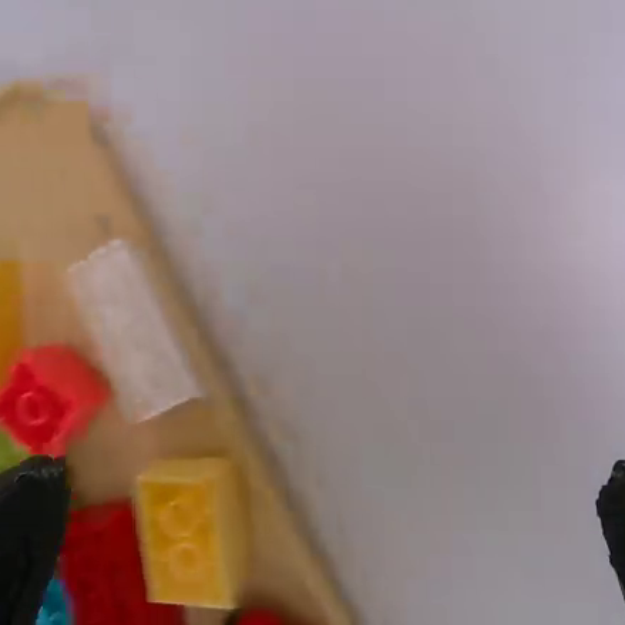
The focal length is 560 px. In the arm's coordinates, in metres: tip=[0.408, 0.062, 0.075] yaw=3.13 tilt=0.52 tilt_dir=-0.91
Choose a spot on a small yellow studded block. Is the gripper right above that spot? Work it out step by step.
Small yellow studded block: pixel (185, 531)
Where the gripper would land: (429, 374)
Error right in the image: about -0.079 m
Error up in the image: about -0.057 m
Image right, in the arm's axes = (cos(yaw), sin(yaw)) = (cos(3.13), sin(3.13)) = (-1.000, 0.012)
Image up, in the arm's axes = (-sin(yaw), cos(yaw)) = (-0.012, -1.000)
Move = error right * image right + error up * image up = -0.079 * (-1.000, 0.012) + (-0.057) * (-0.012, -1.000) = (0.080, 0.056) m
Goal = tip + move = (0.408, 0.062) + (0.080, 0.056) = (0.488, 0.118) m
Length of the move = sqrt(0.080^2 + 0.056^2) = 0.098 m
Lined up (within 0.02 m)? 0.098 >= 0.02, so no
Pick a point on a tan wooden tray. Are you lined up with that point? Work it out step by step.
Tan wooden tray: pixel (33, 198)
Where the gripper would land: (429, 374)
Error right in the image: about -0.158 m
Error up in the image: about 0.063 m
Image right, in the arm's axes = (cos(yaw), sin(yaw)) = (cos(3.13), sin(3.13)) = (-1.000, 0.012)
Image up, in the arm's axes = (-sin(yaw), cos(yaw)) = (-0.012, -1.000)
Move = error right * image right + error up * image up = -0.158 * (-1.000, 0.012) + 0.063 * (-0.012, -1.000) = (0.157, -0.065) m
Goal = tip + move = (0.408, 0.062) + (0.157, -0.065) = (0.565, -0.003) m
Length of the move = sqrt(0.157^2 + (-0.065)^2) = 0.170 m
Lined up (within 0.02 m)? 0.170 >= 0.02, so no
